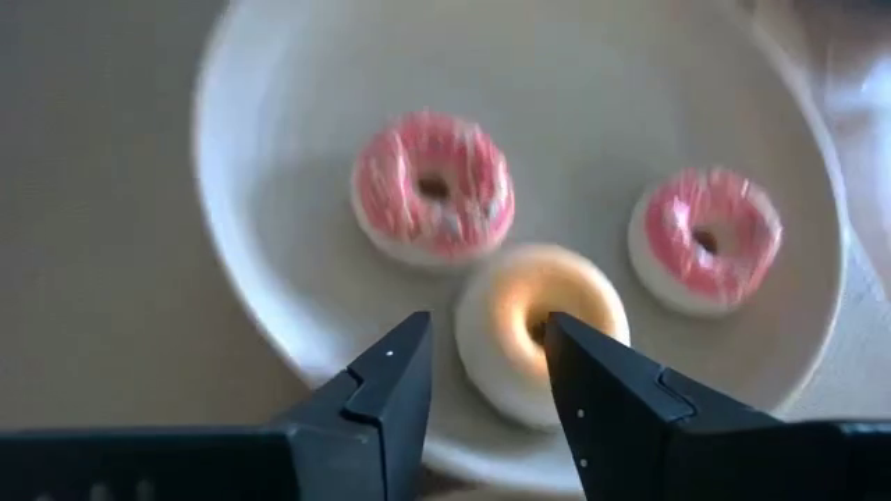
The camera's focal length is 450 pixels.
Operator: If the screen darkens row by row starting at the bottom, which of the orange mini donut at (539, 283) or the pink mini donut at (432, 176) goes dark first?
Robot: The orange mini donut.
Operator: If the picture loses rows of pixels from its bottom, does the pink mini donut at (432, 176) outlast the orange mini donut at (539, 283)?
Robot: Yes.
